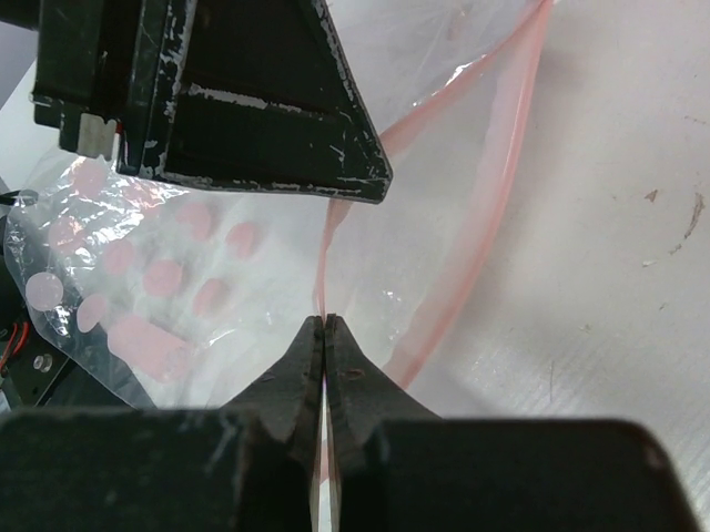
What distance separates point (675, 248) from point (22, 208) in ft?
1.474

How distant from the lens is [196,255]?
30.6cm

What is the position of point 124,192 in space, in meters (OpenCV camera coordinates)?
(-0.177, -0.057, 0.354)

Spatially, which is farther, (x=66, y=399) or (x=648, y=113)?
(x=66, y=399)

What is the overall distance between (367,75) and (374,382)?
242mm

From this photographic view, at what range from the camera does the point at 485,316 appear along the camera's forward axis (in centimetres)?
21.7

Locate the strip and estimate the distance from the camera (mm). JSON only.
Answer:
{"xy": [513, 111], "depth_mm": 242}

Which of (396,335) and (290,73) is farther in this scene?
(396,335)

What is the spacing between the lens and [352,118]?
14.4 centimetres

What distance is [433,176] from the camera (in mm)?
251

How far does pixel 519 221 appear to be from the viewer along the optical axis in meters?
0.224

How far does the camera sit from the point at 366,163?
0.504ft

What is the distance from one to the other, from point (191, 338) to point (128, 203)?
132 mm

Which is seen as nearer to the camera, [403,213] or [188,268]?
[403,213]

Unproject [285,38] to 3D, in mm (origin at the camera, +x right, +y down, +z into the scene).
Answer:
(-19, -60, 124)

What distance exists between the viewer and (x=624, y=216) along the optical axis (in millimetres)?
206

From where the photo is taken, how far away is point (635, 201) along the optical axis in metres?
0.206

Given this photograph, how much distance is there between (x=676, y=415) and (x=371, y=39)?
0.252m
